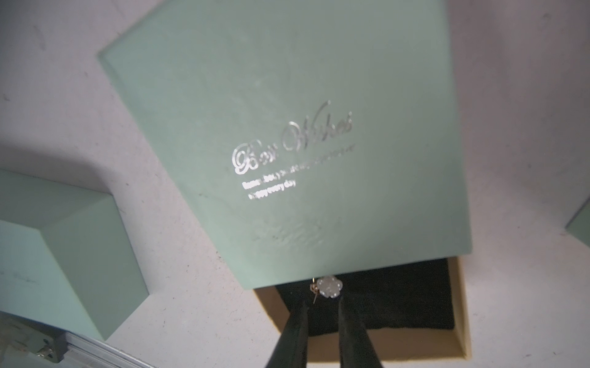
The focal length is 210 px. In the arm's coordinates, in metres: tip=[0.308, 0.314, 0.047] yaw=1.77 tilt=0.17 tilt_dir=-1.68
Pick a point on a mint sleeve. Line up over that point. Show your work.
Mint sleeve: at (287, 143)
Going straight down, the gripper lands at: (315, 284)
Offset right in the picture ~ -0.010 m
Offset up in the picture ~ 0.070 m
Picture right, in the arm's axes = (cos(yaw), sin(yaw)) = (cos(1.77), sin(1.77)) = (-0.198, 0.980)
Picture up, in the arm's axes = (-sin(yaw), cos(yaw)) = (-0.980, -0.198)
Move = offset right * picture right + offset up * picture up = -0.010 * (-0.198, 0.980) + 0.070 * (-0.980, -0.198) = (-0.067, -0.024) m
Target = tip + move = (0.308, 0.314) + (-0.067, -0.024) = (0.241, 0.290) m
Distance to move = sqrt((-0.067)**2 + (-0.024)**2) = 0.071 m
Lined up before the move (within 0.02 m)? 0.071 >= 0.02, so no
